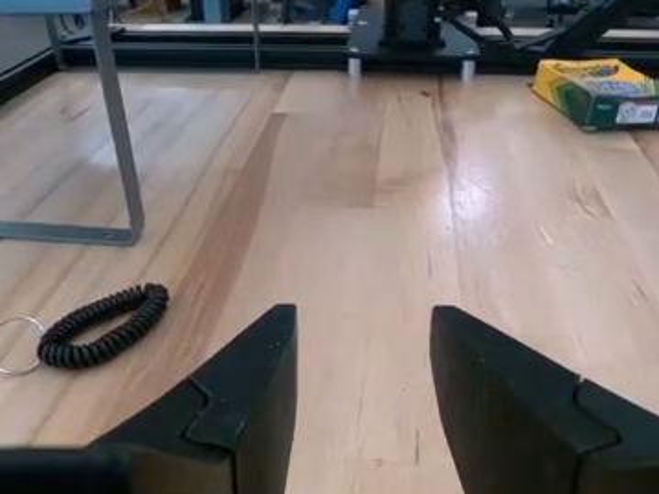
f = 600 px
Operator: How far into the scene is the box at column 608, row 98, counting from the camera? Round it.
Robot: About 44 cm.
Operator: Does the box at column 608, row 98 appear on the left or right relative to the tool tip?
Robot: Right.
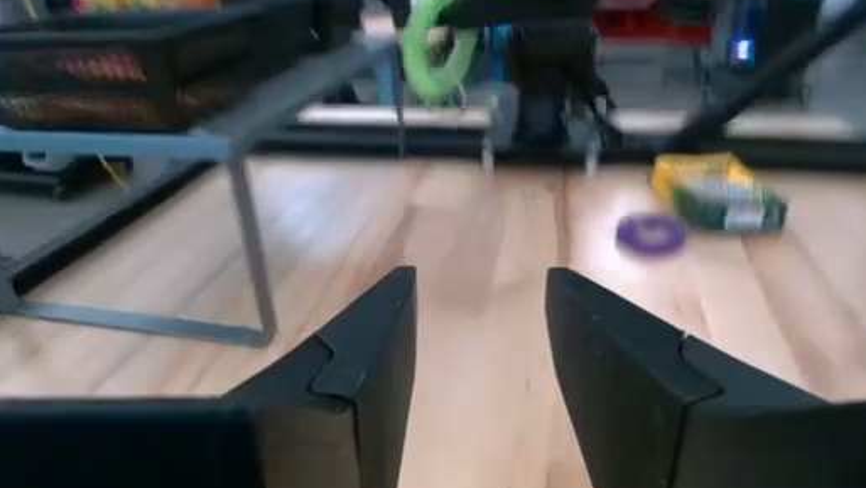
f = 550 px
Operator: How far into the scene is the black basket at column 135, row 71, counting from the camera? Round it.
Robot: About 27 cm.
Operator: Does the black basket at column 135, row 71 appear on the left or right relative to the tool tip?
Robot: Left.
